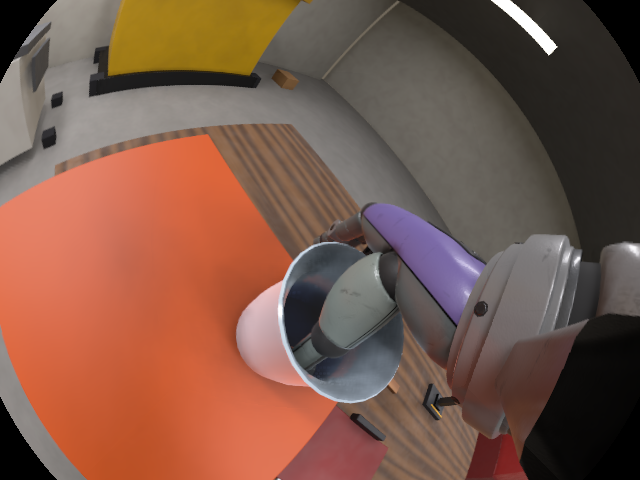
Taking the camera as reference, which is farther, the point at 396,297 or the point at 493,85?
the point at 493,85

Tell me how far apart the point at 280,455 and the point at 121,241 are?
8.14 inches

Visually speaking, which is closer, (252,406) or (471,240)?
(252,406)

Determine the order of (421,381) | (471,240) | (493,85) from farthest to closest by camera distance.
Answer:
(471,240), (493,85), (421,381)

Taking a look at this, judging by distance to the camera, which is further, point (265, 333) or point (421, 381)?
point (421, 381)

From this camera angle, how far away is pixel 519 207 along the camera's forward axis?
143.07 inches

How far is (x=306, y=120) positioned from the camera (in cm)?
282.6

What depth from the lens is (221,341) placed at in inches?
5.27

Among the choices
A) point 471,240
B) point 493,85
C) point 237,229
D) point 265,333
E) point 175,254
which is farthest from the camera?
point 471,240

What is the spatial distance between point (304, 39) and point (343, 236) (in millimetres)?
5221

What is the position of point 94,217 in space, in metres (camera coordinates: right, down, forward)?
(-0.180, -0.018, 0.102)

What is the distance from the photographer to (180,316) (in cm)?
12.4

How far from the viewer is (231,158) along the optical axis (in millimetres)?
517

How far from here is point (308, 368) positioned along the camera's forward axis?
0.10 metres

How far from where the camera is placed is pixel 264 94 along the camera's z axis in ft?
8.29

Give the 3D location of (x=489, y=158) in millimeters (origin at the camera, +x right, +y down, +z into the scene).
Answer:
(4022, -1934, 3721)

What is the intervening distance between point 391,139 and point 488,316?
5.88m

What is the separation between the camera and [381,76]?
4.31 metres

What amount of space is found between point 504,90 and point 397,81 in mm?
2758

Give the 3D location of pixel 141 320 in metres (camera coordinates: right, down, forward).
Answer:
(-0.122, 0.055, 0.103)

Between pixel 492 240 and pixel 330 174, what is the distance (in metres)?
5.74

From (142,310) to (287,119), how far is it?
9.595ft

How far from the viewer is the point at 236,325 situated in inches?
5.79
